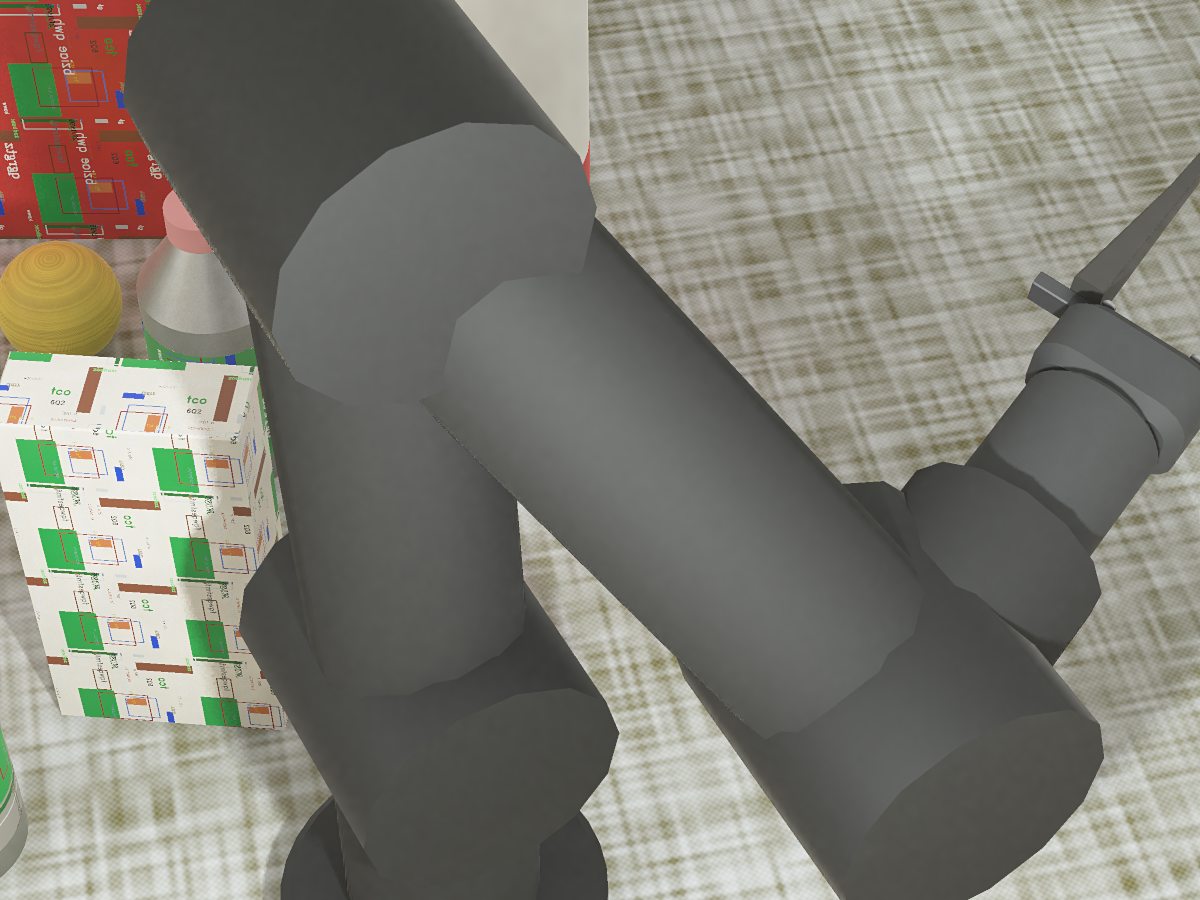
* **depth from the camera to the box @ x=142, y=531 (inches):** 40
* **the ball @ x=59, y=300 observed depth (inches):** 47
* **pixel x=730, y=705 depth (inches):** 32
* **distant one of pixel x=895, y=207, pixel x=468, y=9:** pixel x=895, y=207
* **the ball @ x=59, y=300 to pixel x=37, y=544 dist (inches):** 8
